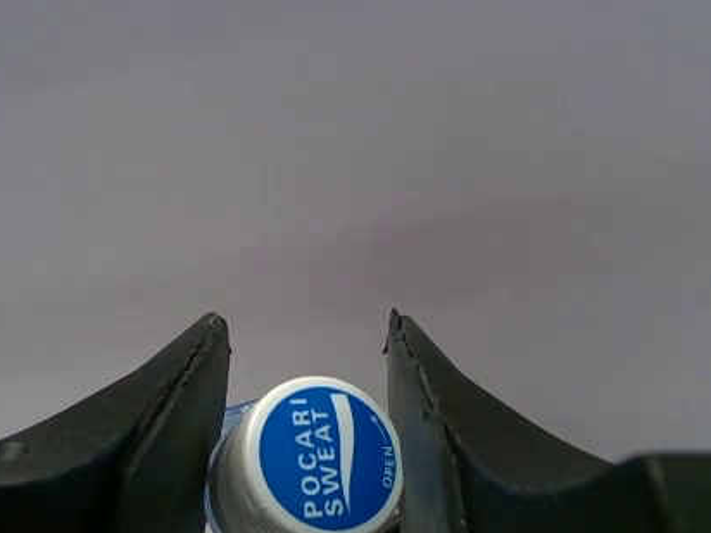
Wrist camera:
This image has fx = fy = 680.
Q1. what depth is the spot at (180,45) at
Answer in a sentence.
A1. The spot at (180,45) is at a depth of 38.3 centimeters.

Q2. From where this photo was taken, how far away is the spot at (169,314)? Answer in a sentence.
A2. The distance between the lens and the spot at (169,314) is 46.8 centimeters.

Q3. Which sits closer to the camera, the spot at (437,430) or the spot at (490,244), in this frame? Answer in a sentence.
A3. Between the spot at (490,244) and the spot at (437,430), the nearer to the camera turns out to be the spot at (437,430).

